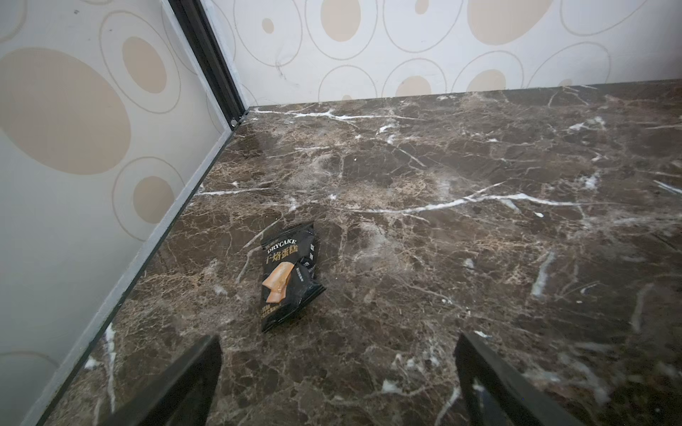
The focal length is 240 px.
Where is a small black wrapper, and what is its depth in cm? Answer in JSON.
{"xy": [290, 289], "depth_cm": 17.1}
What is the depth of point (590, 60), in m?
0.34
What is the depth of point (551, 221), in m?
0.20
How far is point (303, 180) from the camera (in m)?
0.28
